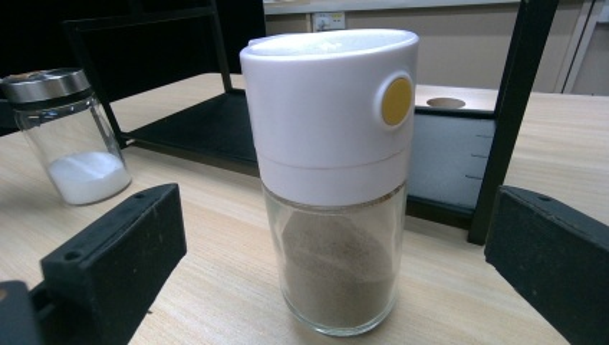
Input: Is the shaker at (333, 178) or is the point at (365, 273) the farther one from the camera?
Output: The point at (365, 273)
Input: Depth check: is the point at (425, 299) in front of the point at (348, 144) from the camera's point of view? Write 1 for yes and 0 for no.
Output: 0
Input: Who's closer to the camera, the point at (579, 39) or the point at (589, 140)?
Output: The point at (589, 140)
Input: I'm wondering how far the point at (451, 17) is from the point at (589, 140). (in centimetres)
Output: Approximately 130.1 cm
